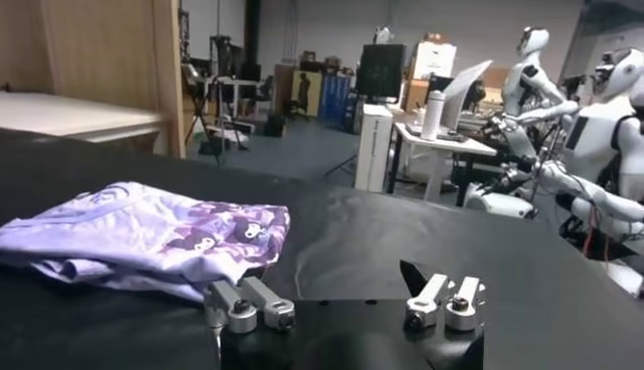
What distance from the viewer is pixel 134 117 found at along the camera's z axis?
1.200m

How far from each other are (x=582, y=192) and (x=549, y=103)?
1.371 metres

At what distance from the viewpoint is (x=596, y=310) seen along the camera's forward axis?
0.372 metres

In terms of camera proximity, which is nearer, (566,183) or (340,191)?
(340,191)

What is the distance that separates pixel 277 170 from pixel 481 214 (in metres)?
3.081

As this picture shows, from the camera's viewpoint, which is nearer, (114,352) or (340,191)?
(114,352)

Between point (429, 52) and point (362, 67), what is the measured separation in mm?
4996

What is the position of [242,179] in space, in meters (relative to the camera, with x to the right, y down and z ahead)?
(-0.161, -0.021, 0.651)

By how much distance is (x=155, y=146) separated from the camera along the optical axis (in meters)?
1.345

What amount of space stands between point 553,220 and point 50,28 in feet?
12.119

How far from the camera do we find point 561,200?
1.753 meters

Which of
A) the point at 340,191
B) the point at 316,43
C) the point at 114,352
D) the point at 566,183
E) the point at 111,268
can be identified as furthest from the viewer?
the point at 316,43

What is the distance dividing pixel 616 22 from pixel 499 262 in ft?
28.127

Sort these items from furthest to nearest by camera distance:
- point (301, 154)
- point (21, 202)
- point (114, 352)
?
point (301, 154) > point (21, 202) > point (114, 352)

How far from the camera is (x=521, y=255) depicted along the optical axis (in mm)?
479

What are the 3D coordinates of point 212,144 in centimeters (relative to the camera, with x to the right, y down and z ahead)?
(-124.5, -51.7, 370.9)

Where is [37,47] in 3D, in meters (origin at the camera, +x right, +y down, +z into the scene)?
(-1.382, -0.689, 1.587)

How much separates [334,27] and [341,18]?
0.220 metres

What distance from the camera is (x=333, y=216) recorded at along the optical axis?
533 millimetres

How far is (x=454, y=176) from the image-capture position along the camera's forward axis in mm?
3591

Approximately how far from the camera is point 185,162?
71.2 centimetres

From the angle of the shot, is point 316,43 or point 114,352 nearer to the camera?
point 114,352

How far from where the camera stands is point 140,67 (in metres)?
1.555
